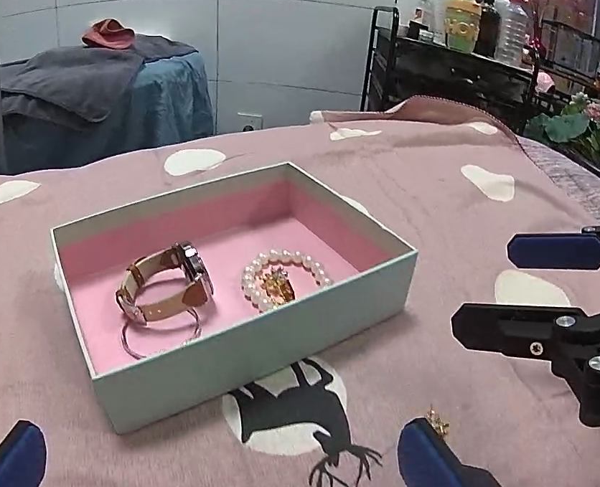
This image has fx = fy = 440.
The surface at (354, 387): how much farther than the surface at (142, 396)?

Around 4.4 cm

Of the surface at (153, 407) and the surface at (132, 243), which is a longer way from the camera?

The surface at (132, 243)

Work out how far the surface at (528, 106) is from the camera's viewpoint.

Around 89.0 cm

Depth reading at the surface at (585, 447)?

Around 19.0 cm

